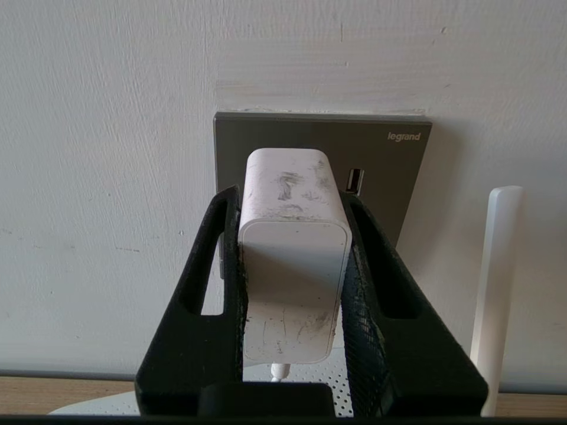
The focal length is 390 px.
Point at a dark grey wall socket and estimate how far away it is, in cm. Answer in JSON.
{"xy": [384, 159], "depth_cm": 16.3}
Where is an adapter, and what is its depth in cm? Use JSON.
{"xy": [291, 259], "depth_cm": 10.1}
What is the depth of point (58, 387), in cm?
26.1
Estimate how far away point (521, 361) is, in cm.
24.8
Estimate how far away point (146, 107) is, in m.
0.163
